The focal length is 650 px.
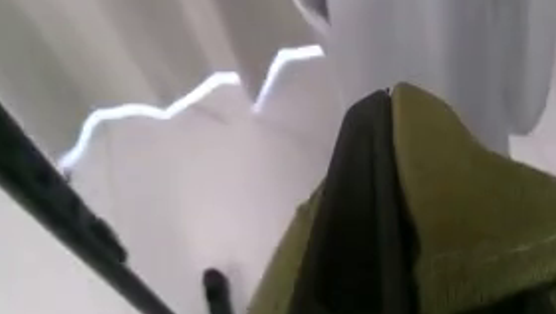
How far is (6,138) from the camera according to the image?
0.49m

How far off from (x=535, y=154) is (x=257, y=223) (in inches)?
20.61

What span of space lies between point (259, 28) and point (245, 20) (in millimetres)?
38

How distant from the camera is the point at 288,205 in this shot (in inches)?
47.32

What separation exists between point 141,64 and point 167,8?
13.5 centimetres

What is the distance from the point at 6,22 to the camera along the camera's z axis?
1124 mm

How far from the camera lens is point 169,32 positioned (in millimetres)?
1240

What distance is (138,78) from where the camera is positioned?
4.268ft

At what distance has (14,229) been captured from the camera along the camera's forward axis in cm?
129.9

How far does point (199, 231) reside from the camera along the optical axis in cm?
121.2

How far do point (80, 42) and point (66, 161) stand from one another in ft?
0.92

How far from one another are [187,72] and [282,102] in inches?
8.01

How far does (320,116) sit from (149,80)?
349 millimetres

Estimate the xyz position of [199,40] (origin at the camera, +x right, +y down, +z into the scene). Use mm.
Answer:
(-152, -231, 1281)

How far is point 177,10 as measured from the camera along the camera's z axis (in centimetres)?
121.1

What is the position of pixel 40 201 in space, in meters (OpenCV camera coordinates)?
(-0.186, 0.035, 0.528)

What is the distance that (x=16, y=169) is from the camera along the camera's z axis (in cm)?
49.8

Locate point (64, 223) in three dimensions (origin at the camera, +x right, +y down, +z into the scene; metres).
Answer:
(-0.177, 0.055, 0.558)
